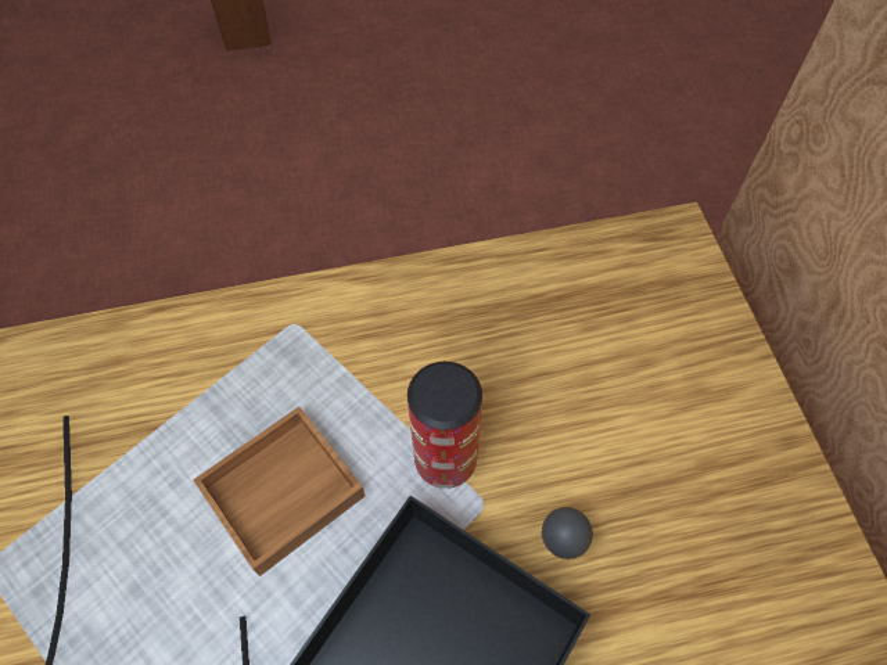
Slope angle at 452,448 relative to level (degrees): 90 deg
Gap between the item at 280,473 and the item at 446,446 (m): 0.047 meters
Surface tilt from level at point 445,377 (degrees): 0 deg
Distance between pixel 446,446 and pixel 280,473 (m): 0.169 meters
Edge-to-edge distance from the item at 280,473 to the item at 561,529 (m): 0.146 meters
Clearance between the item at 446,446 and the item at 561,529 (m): 0.070 meters
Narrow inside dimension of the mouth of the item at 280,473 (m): 0.082 meters
